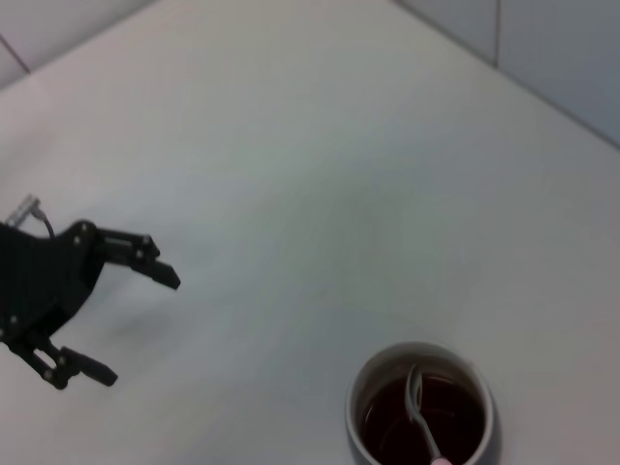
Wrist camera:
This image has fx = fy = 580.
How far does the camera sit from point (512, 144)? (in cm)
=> 50.8 centimeters
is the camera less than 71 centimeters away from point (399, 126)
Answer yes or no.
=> yes
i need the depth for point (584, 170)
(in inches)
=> 18.8 inches
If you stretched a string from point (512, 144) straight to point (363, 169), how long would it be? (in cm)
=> 12.9 centimeters
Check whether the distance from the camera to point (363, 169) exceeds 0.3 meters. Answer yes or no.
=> yes
